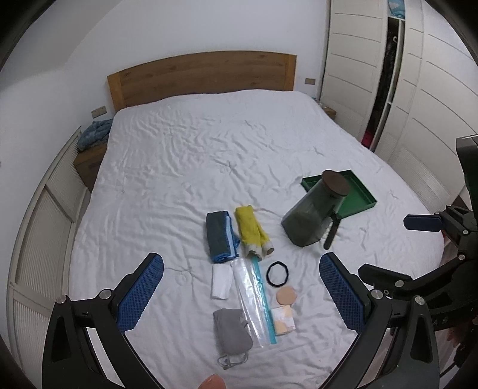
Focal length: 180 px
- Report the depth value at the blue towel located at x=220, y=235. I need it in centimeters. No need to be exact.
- roughly 50 cm
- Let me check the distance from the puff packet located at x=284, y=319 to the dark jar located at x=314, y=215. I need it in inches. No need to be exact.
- roughly 11 in
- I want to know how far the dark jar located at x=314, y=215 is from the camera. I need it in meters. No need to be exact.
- roughly 0.47 m
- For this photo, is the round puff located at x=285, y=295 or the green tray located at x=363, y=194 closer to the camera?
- the round puff
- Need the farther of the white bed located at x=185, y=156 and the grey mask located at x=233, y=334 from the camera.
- the white bed
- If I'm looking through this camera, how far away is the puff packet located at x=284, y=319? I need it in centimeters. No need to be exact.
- roughly 38 cm
